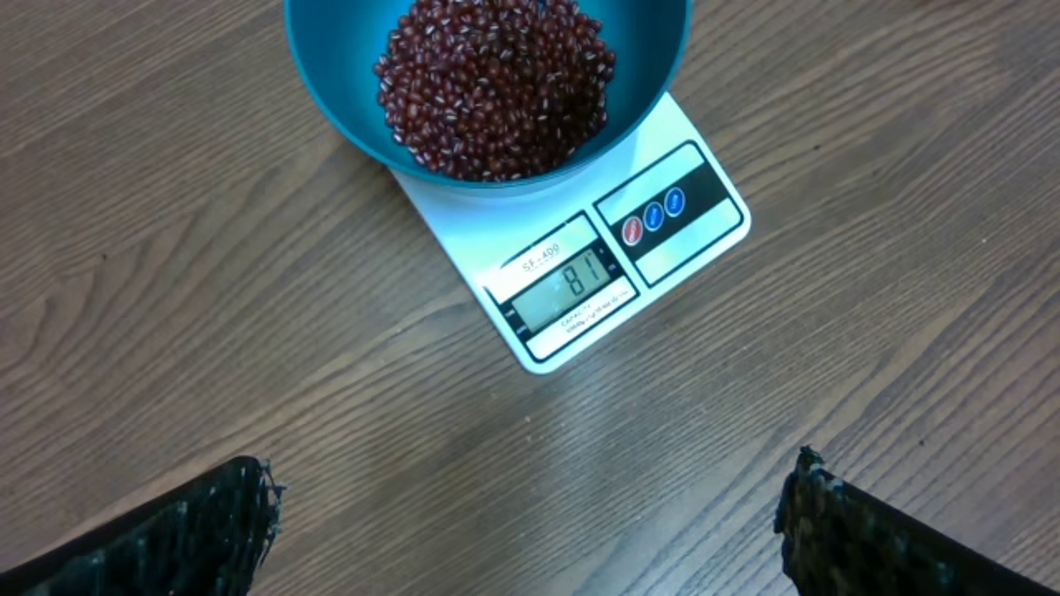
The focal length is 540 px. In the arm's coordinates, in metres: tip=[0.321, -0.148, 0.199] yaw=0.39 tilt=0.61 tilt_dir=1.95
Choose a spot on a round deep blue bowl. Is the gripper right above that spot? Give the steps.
Round deep blue bowl: at (340, 30)
Where the gripper would land: (526, 417)
Error right in the image ~ -0.090 m
Error up in the image ~ 0.182 m
Image right, in the arm's axes = (cos(yaw), sin(yaw)) = (cos(0.39), sin(0.39)) = (0.925, 0.380)
Image up, in the arm's axes = (-sin(yaw), cos(yaw)) = (-0.380, 0.925)
Move = error right * image right + error up * image up = -0.090 * (0.925, 0.380) + 0.182 * (-0.380, 0.925) = (-0.152, 0.134) m
New position = tip + move = (0.321, -0.148) + (-0.152, 0.134) = (0.169, -0.014) m
Distance to move = sqrt((-0.152)**2 + 0.134**2) = 0.203 m
Lined up (within 0.02 m)? 0.203 >= 0.02, so no
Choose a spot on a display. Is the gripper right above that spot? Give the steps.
Display: at (580, 278)
Where the gripper would land: (526, 417)
Error right in the image ~ 0.028 m
Error up in the image ~ 0.074 m
Image right, in the arm's axes = (cos(yaw), sin(yaw)) = (cos(0.39), sin(0.39)) = (0.925, 0.380)
Image up, in the arm's axes = (-sin(yaw), cos(yaw)) = (-0.380, 0.925)
Move = error right * image right + error up * image up = 0.028 * (0.925, 0.380) + 0.074 * (-0.380, 0.925) = (-0.002, 0.079) m
New position = tip + move = (0.321, -0.148) + (-0.002, 0.079) = (0.319, -0.069) m
Distance to move = sqrt((-0.002)**2 + 0.079**2) = 0.079 m
Lined up (within 0.02 m)? 0.079 >= 0.02, so no
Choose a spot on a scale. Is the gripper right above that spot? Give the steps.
Scale: at (572, 247)
Where the gripper would land: (526, 417)
Error right in the image ~ 0.023 m
Error up in the image ~ 0.091 m
Image right, in the arm's axes = (cos(yaw), sin(yaw)) = (cos(0.39), sin(0.39)) = (0.925, 0.380)
Image up, in the arm's axes = (-sin(yaw), cos(yaw)) = (-0.380, 0.925)
Move = error right * image right + error up * image up = 0.023 * (0.925, 0.380) + 0.091 * (-0.380, 0.925) = (-0.013, 0.093) m
New position = tip + move = (0.321, -0.148) + (-0.013, 0.093) = (0.308, -0.055) m
Distance to move = sqrt((-0.013)**2 + 0.093**2) = 0.094 m
Lined up (within 0.02 m)? 0.094 >= 0.02, so no
